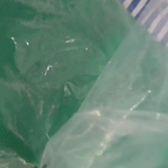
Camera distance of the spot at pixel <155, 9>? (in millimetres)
146mm
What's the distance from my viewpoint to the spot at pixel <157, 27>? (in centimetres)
14.8cm
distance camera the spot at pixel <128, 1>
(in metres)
0.134m
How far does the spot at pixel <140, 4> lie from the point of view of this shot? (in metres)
0.139m
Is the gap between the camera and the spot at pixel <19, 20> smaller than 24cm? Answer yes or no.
yes
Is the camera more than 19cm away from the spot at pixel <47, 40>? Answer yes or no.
no
